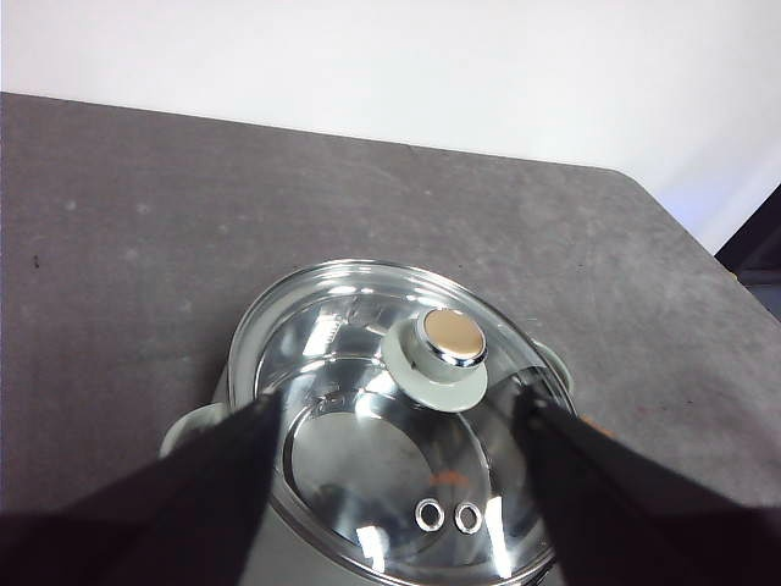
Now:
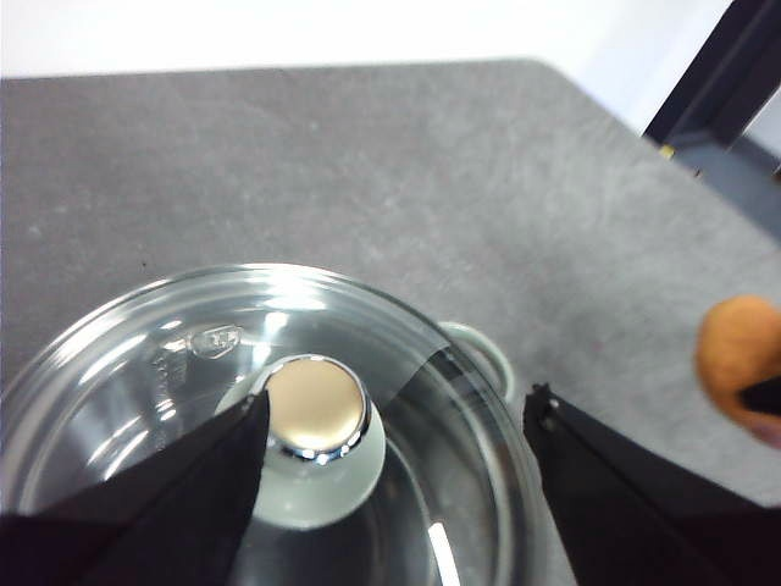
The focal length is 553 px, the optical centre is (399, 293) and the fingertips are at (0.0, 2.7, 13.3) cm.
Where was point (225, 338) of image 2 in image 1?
[375, 315]
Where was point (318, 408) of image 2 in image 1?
[453, 339]
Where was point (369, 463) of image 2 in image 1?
[471, 389]
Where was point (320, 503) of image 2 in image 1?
[441, 397]
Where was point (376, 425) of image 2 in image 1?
[483, 367]
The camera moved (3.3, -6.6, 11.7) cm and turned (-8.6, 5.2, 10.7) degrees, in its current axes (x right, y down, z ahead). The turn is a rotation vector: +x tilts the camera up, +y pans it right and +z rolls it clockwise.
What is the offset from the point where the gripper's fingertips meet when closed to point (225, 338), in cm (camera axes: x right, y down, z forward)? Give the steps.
In image 1: (375, 315)
Lens distortion: small
With the camera's turn undone = (375, 315) rotated by (8.6, -5.2, -10.7) degrees = (321, 241)
Parallax in y = 241 - 338 = -97 px
Pixels from centre = 241 - 293 = -52 px
Depth = (focal length × move down - pixels from centre × move ahead) / parallax = (553 × (-6.6) - (-52) × 11.7) / (-97) = (-3649.8 - (-608.4)) / (-97) = -3041.4 / (-97) = 31.4 cm
Right of the camera = (x - centre x) × depth / focal length = (225 - 399) × 31.4 / 553 = -9.9 cm
Down from the camera = (y - centre y) × depth / focal length = (338 - 293) × 31.4 / 553 = 2.6 cm
From the fingertips = (right, down, depth) - fingertips = (-9.9, 2.6, 31.4) - (0.0, 2.7, 13.3) = (-9.9, -0.1, 18.1) cm
Between the fingers? no
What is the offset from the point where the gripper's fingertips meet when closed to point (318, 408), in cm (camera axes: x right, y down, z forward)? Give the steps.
In image 1: (453, 339)
Lens distortion: small
With the camera's turn undone = (453, 339) rotated by (8.6, -5.2, -10.7) degrees = (403, 250)
Parallax in y = 250 - 408 = -158 px
Pixels from centre = 250 - 293 = -43 px
Depth = (focal length × move down - pixels from centre × move ahead) / parallax = (553 × (-6.6) - (-43) × 11.7) / (-158) = (-3649.8 - (-503.1)) / (-158) = -3146.7 / (-158) = 19.9 cm
Right of the camera = (x - centre x) × depth / focal length = (318 - 399) × 19.9 / 553 = -2.9 cm
Down from the camera = (y - centre y) × depth / focal length = (408 - 293) × 19.9 / 553 = 4.1 cm
From the fingertips = (right, down, depth) - fingertips = (-2.9, 4.1, 19.9) - (0.0, 2.7, 13.3) = (-2.9, 1.4, 6.6) cm
Between the fingers? no
